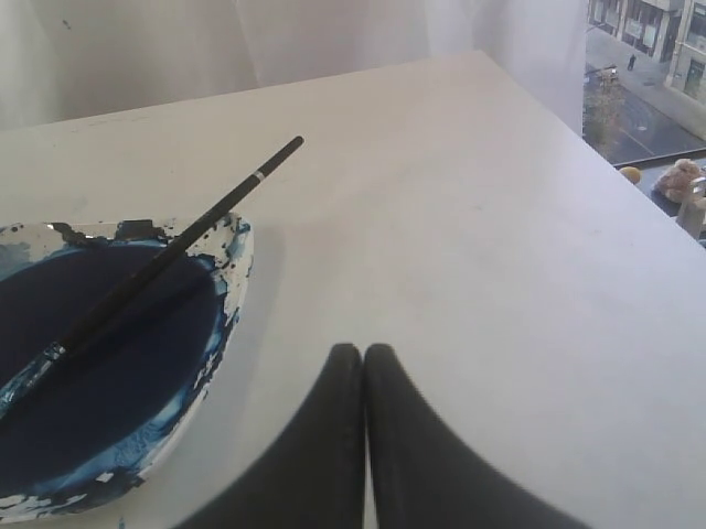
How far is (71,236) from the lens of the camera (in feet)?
1.47

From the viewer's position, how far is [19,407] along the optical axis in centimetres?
31.8

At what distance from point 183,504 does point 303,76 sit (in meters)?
0.62

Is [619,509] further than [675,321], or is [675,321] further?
[675,321]

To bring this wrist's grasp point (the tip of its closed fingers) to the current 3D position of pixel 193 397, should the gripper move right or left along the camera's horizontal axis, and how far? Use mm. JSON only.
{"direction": "left", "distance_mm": 87}

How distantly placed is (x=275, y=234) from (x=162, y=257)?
8.8 cm

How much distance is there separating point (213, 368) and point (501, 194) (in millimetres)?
262

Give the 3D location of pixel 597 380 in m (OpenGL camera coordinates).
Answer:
(0.130, -0.074, -0.290)

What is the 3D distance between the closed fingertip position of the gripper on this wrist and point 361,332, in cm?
22.0

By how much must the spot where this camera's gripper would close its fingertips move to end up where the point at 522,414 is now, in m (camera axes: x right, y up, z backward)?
(0.086, -0.055, -0.159)

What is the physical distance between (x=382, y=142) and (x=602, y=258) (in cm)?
24.7

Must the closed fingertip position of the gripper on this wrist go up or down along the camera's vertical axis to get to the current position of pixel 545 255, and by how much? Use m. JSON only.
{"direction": "up", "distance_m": 0.024}

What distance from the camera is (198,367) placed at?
1.058 feet

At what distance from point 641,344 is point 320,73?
0.59 metres

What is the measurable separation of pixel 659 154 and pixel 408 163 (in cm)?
170.9

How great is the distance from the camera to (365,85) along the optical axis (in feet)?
2.17

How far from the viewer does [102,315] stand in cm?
35.8

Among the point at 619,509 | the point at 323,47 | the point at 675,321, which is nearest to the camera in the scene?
the point at 619,509

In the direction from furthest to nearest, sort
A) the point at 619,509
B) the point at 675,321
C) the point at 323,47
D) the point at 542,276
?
the point at 323,47, the point at 542,276, the point at 675,321, the point at 619,509

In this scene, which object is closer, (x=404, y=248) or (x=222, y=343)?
(x=222, y=343)

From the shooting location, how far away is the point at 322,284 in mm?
379

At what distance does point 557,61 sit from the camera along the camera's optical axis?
79.2 cm

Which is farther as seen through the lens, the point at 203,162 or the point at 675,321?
the point at 203,162

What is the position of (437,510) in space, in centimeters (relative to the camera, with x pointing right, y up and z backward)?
(1.0, -3.0, -6.1)

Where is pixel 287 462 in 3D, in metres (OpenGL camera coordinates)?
(-0.009, -0.030, -0.075)

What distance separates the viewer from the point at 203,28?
2.387 ft

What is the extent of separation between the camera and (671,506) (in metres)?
0.23
